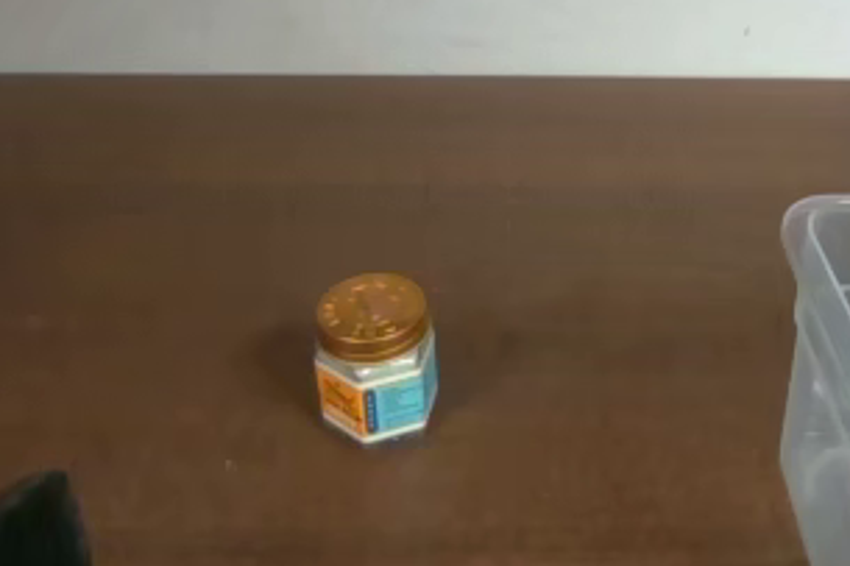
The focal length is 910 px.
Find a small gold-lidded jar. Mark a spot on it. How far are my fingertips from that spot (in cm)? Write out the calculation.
Where the fingertips would meet: at (525, 515), depth ≈ 9.5 cm
Small gold-lidded jar: at (377, 341), depth ≈ 31.7 cm
Forward = object depth − fingertip depth = 31.7 − 9.5 = 22.2 cm
Right of the fingertips ≈ -5.4 cm
Down from the fingertips ≈ 1.8 cm
Total distance = √(forward² + right² + down²) = √(22.2² + (-5.4)² + 1.8²) = 22.9 cm
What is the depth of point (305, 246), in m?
0.45
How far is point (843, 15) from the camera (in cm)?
62.0
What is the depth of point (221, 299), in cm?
41.1
